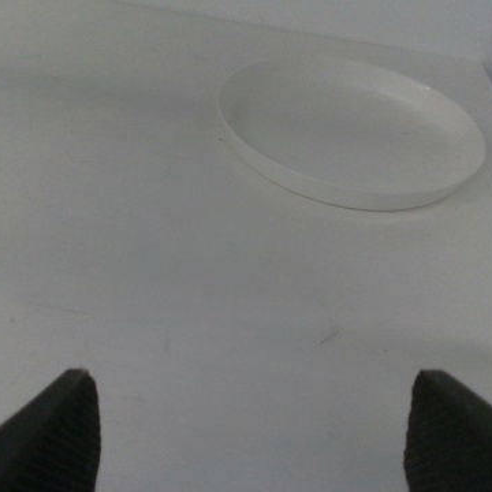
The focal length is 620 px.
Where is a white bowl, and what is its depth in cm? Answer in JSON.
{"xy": [350, 130], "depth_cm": 44.5}
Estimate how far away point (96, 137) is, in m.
0.40
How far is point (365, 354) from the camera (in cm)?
28.2
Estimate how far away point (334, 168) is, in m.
0.40
